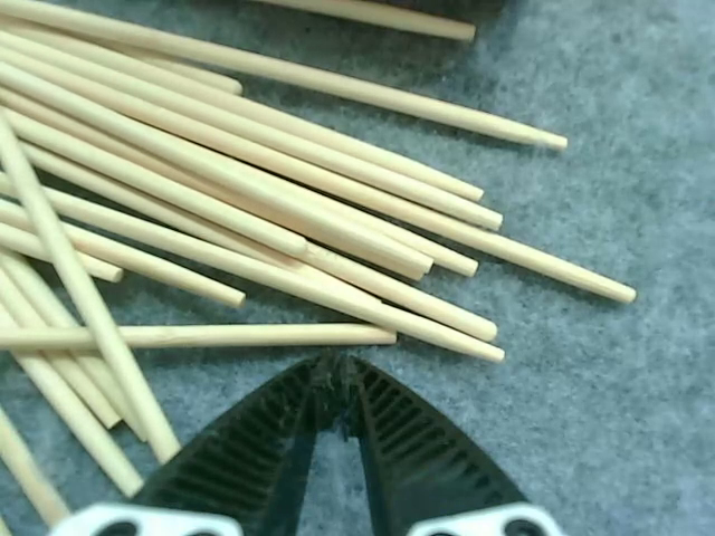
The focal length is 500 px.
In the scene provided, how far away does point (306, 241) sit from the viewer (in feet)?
0.45

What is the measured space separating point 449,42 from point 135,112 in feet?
0.30

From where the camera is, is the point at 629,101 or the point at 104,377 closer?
the point at 104,377

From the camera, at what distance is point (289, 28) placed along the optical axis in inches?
5.87

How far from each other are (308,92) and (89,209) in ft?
0.22

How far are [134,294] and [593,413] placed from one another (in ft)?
0.42

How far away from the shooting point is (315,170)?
13.6 centimetres

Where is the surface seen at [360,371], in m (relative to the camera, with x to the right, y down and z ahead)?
(-0.002, 0.024, 0.116)

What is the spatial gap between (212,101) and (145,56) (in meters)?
0.02

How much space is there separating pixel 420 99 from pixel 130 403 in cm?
10.9

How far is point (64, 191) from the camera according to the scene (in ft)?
0.45

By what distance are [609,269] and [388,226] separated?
0.209 ft

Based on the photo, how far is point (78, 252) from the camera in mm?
126

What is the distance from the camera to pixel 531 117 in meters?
0.15

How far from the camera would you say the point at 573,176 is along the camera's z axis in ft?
0.48

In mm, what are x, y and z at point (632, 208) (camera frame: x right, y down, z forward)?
(75, -17, 145)

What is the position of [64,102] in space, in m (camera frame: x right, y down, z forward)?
(-0.080, -0.043, 0.131)

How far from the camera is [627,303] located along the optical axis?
0.14 metres

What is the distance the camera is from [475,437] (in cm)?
13.5
